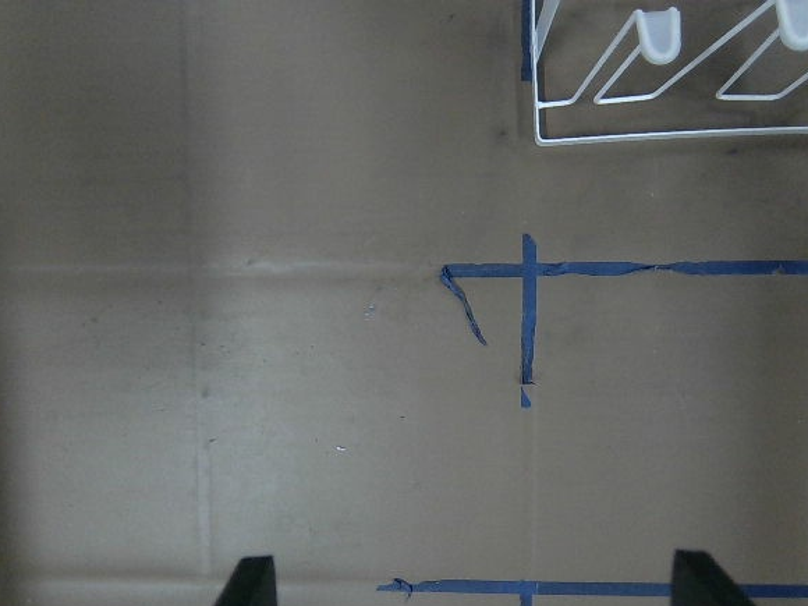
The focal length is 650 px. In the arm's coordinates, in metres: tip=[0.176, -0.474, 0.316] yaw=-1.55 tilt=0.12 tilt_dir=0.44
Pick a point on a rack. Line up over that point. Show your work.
Rack: pixel (683, 133)
Where the gripper would land: (462, 411)
Error right in the image ≈ 0.160 m
Error up in the image ≈ 0.197 m
Image right, in the arm's axes = (cos(yaw), sin(yaw)) = (cos(-1.55), sin(-1.55)) = (0.021, -1.000)
Image up, in the arm's axes = (-sin(yaw), cos(yaw)) = (1.000, 0.021)
Move = error right · image right + error up · image up = 0.160 · (0.021, -1.000) + 0.197 · (1.000, 0.021) = (0.200, -0.156) m
New position = tip + move = (0.176, -0.474) + (0.200, -0.156) = (0.376, -0.630) m
Distance to move = √(0.200² + (-0.156)²) = 0.254 m
Lined up before moving (within 0.02 m)? 0.254 ≥ 0.02, so no
